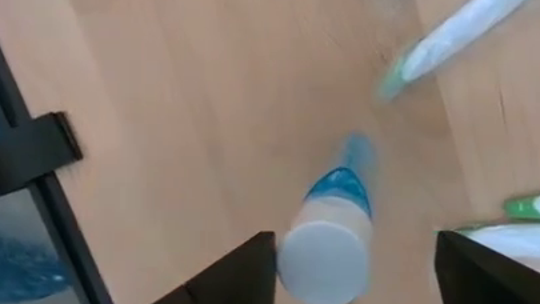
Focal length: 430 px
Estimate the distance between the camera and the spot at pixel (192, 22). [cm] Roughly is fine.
19 centimeters

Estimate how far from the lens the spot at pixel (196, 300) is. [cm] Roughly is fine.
7 centimeters

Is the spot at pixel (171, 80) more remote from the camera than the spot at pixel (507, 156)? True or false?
True

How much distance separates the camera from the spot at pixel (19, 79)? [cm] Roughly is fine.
22 centimeters

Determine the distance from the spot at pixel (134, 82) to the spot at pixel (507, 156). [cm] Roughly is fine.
16 centimeters

